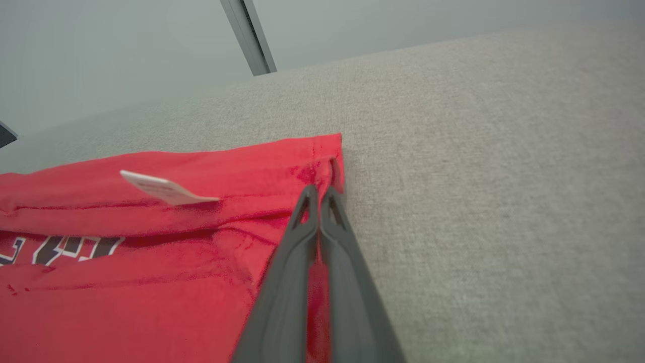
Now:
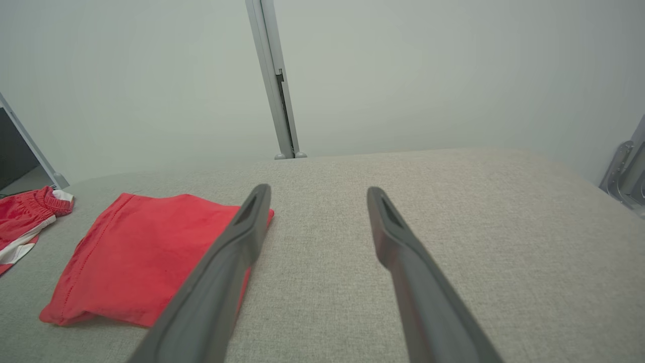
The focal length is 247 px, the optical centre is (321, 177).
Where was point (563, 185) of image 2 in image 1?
out of view
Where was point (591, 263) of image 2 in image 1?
out of view
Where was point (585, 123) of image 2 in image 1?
out of view
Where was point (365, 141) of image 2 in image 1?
[362, 47]
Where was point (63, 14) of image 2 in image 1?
out of view
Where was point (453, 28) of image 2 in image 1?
out of view
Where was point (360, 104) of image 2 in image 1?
out of view
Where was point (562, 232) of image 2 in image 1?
out of view
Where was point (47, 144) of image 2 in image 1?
out of view
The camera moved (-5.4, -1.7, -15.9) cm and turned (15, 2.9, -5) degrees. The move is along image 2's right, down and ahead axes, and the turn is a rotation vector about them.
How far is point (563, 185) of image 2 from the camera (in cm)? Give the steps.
In image 1: out of view, so can't triangulate
Estimated depth ≈ 33.0 cm
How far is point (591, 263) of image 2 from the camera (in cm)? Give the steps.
In image 1: out of view, so can't triangulate
Estimated depth ≈ 22.5 cm
